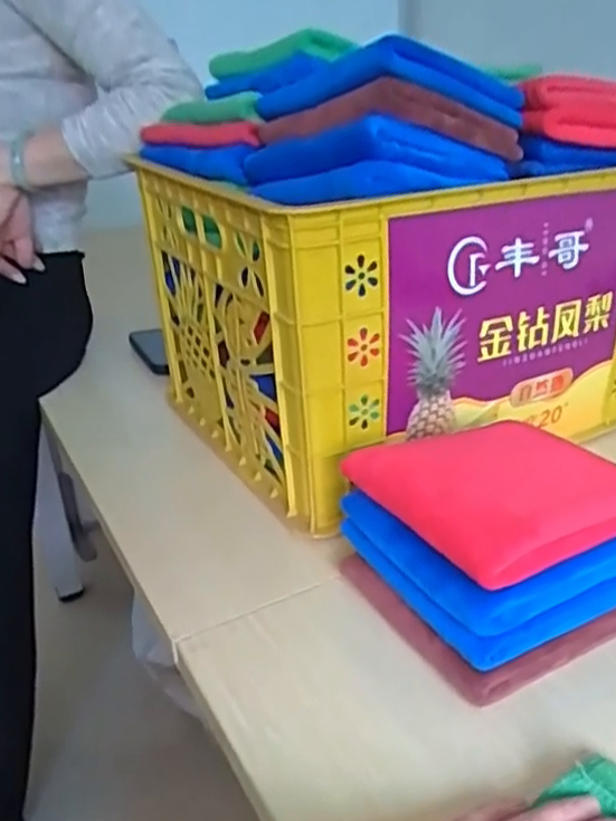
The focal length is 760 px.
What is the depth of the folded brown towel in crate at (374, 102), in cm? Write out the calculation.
Edges: (259, 124), (520, 145)
Physical span: about 24.5 cm
Span in the image = sqrt((520 - 259)^2 + (145 - 124)^2) = 262 px
Distance = focal length * physical span / span in the image = 760 * 24.5 / 262 = 71.1 cm
